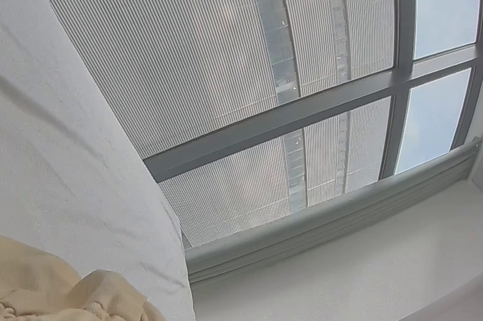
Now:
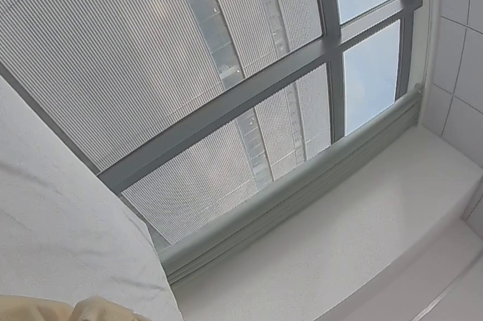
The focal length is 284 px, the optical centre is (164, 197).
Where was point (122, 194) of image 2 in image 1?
[160, 184]
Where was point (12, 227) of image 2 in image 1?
[55, 190]
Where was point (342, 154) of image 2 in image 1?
[387, 193]
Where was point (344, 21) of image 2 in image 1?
[418, 57]
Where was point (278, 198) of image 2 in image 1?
[310, 222]
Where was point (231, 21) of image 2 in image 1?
[300, 36]
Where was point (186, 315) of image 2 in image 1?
[197, 318]
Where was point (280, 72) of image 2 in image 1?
[338, 97]
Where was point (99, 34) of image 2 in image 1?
[168, 23]
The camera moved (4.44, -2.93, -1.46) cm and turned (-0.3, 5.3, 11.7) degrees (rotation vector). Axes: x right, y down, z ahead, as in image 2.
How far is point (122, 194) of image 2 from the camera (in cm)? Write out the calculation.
Match in image 1: (160, 184)
Lens distortion: small
Corrected for the turn = (160, 184) rotated by (0.3, -5.3, -11.7) degrees = (131, 186)
Shift in x = 131 − 122 = 9 px, too small to triangulate
Depth by eye ≈ 160.2 cm
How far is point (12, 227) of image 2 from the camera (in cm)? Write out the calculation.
Match in image 1: (55, 190)
Lens distortion: too large to triangulate
Depth by eye ≈ 55.5 cm
